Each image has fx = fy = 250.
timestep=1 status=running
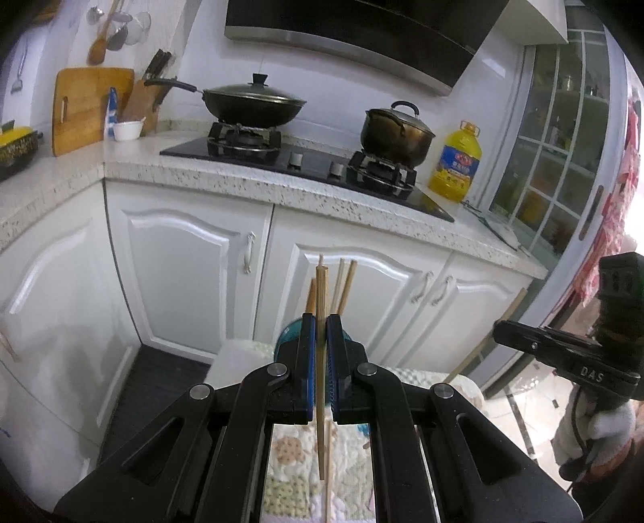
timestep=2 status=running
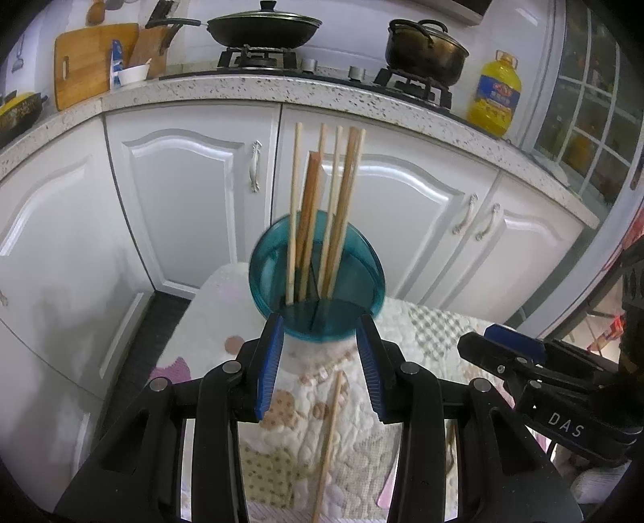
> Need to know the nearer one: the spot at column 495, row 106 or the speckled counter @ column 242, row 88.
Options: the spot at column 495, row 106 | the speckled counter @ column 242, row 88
the speckled counter @ column 242, row 88
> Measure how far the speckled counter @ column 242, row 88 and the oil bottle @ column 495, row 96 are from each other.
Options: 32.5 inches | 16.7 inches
32.5 inches
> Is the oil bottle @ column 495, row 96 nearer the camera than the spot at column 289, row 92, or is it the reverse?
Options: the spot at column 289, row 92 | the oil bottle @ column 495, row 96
the spot at column 289, row 92
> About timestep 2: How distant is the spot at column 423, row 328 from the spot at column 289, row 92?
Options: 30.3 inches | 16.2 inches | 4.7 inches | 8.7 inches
16.2 inches
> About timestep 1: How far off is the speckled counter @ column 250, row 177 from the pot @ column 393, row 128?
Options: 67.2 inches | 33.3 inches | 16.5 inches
16.5 inches
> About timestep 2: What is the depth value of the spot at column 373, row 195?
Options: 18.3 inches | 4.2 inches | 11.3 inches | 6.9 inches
18.3 inches
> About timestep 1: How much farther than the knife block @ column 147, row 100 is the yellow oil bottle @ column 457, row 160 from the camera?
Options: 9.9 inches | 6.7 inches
9.9 inches
